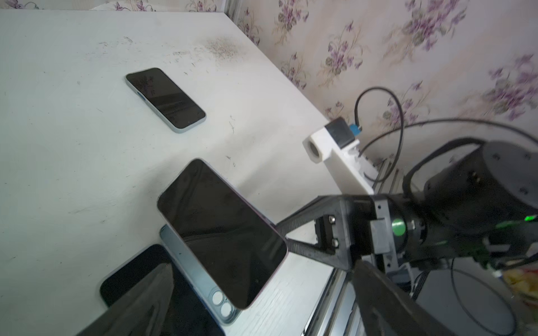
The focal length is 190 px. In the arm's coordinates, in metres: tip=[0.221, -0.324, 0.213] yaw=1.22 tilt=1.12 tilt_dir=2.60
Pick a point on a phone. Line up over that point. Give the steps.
Phone: pixel (172, 105)
Where the gripper would land: (220, 291)
Error right in the picture: about -0.112 m
Error up in the picture: about 0.283 m
Picture right, in the arm's axes = (cos(yaw), sin(yaw)) = (cos(1.22), sin(1.22)) = (0.344, 0.939)
Picture up, in the arm's axes = (-sin(yaw), cos(yaw)) = (-0.939, 0.344)
Move = error right * picture right + error up * picture up = -0.112 * (0.344, 0.939) + 0.283 * (-0.939, 0.344) = (-0.304, -0.008) m
Target = tip + move = (0.221, -0.324) + (-0.304, -0.008) = (-0.083, -0.332) m
Distance to move = sqrt((-0.304)^2 + (-0.008)^2) = 0.304 m
Lined up before the move (within 0.02 m)? 0.304 >= 0.02, so no
